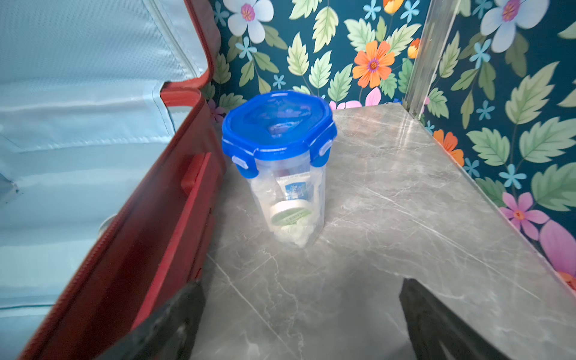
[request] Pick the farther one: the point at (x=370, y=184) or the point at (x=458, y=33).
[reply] the point at (x=458, y=33)
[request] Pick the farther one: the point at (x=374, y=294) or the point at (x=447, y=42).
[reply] the point at (x=447, y=42)
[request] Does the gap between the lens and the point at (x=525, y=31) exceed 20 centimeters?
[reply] yes
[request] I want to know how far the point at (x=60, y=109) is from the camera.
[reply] approx. 26.6 centimeters
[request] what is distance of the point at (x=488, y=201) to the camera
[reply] approx. 26.3 centimeters
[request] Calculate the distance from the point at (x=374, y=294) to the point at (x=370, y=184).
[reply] approx. 14.4 centimeters
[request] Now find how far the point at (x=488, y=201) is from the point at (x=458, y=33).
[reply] approx. 27.9 centimeters
